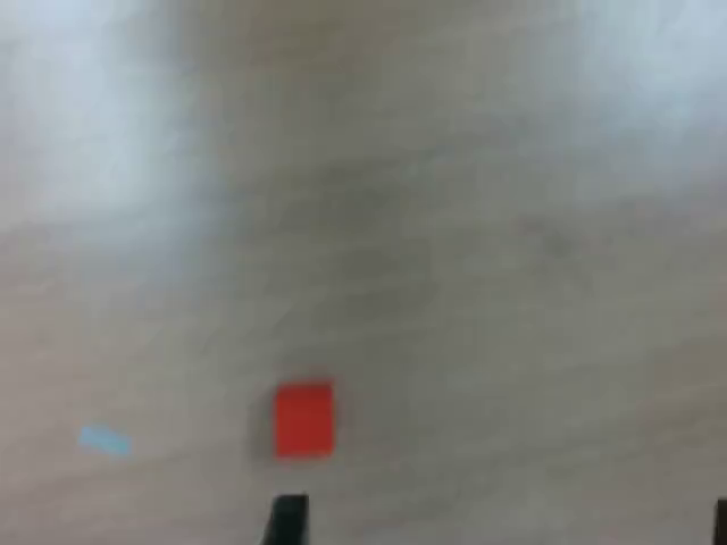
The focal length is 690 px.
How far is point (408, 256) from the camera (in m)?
0.322
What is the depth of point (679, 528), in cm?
33.9
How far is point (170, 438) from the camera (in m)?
0.324
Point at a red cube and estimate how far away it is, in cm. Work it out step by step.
Position in the image: (303, 405)
Opposite edges: (304, 384), (304, 458)
Size in the image = 458 - 384 = 74 px
Real size ≈ 3.3 cm
Depth = focal length · real size / size in the image = 690 · 3.3 / 74 = 30.8 cm
